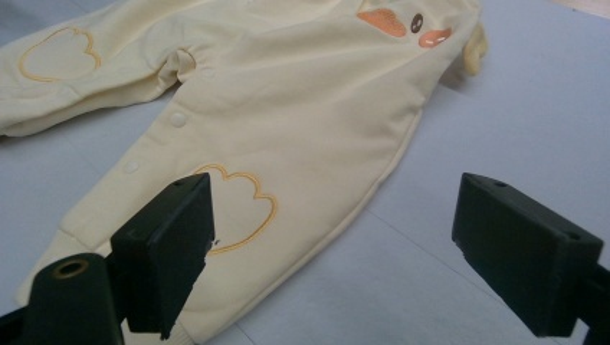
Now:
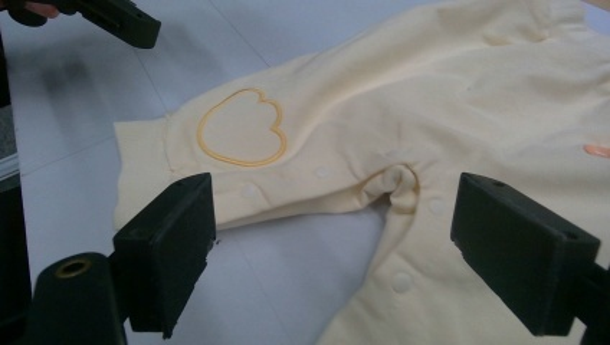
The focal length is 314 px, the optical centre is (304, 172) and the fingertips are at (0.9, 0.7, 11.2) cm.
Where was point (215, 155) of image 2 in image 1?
[36, 78]
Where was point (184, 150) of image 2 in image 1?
[4, 78]
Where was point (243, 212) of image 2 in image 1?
[58, 104]
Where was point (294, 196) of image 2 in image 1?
[99, 86]
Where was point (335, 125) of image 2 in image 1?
[139, 40]
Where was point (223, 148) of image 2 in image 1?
[44, 72]
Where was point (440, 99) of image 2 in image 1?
[224, 11]
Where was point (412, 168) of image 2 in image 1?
[187, 51]
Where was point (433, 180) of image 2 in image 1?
[207, 57]
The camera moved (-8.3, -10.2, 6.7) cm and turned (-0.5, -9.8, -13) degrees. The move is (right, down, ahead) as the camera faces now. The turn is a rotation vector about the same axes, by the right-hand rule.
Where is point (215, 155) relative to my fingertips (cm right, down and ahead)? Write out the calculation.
In image 1: (36, 78)
Lens distortion: small
Corrected for the turn = (36, 78) rotated by (0.5, 9.8, 13) degrees = (141, 40)
Disparity in y = 40 - 155 = -115 px
Pixels from centre = 40 - 172 = -132 px
Depth = (focal length * move down - pixels from centre * move ahead) / disparity = (314 * (-10.2) - (-132) * 6.7) / (-115) = (-3202.8 - (-884.4)) / (-115) = -2318.4 / (-115) = 20.2 cm
Right of the camera = (x - centre x) * depth / focal length = (215 - 304) * 20.2 / 314 = -5.7 cm
Down from the camera = (y - centre y) * depth / focal length = (155 - 172) * 20.2 / 314 = -1.1 cm
From the fingertips = (right, down, depth) - fingertips = (-5.7, -1.1, 20.2) - (0.9, 0.7, 11.2) = (-6.6, -1.8, 9.0) cm
Between the fingers? no
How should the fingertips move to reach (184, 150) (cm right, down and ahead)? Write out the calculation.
In image 1: (4, 78)
Lens distortion: small
Corrected for the turn = (4, 78) rotated by (0.5, 9.8, 13) degrees = (116, 35)
Disparity in y = 35 - 150 = -115 px
Pixels from centre = 35 - 172 = -137 px
Depth = (focal length * move down - pixels from centre * move ahead) / disparity = (314 * (-10.2) - (-137) * 6.7) / (-115) = (-3202.8 - (-917.9)) / (-115) = -2284.9 / (-115) = 19.9 cm
Right of the camera = (x - centre x) * depth / focal length = (184 - 304) * 19.9 / 314 = -7.6 cm
Down from the camera = (y - centre y) * depth / focal length = (150 - 172) * 19.9 / 314 = -1.4 cm
From the fingertips = (right, down, depth) - fingertips = (-7.6, -1.4, 19.9) - (0.9, 0.7, 11.2) = (-8.5, -2.1, 8.7) cm
Between the fingers? no
